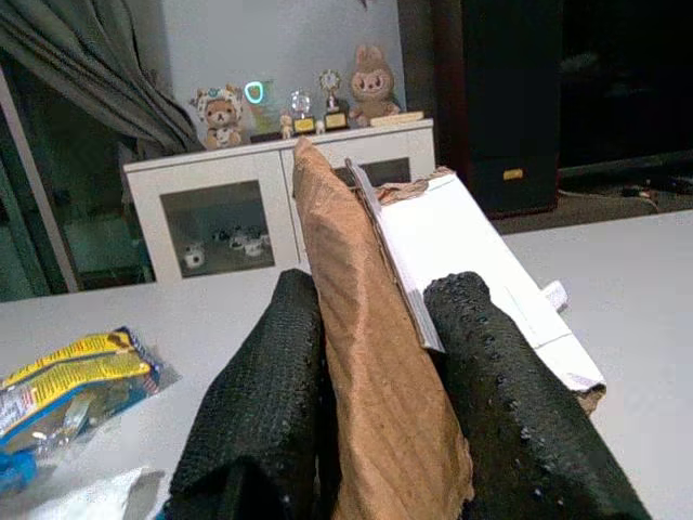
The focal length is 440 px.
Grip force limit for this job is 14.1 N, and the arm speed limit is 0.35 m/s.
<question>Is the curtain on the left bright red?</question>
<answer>No, the curtain is grey.</answer>
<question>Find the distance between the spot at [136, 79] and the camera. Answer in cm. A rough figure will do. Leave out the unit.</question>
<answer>120</answer>
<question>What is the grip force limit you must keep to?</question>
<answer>14.1 N</answer>
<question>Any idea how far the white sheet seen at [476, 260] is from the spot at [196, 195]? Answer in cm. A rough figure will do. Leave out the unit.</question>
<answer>102</answer>
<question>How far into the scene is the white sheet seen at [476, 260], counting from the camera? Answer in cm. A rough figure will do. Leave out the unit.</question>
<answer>13</answer>
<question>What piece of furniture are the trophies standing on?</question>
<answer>the white cabinet</answer>
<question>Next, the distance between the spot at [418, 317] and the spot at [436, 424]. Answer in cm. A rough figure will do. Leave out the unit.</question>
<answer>2</answer>
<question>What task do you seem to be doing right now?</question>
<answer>You seem to be gripping and handling a piece of brown cardboard above a white table.</answer>
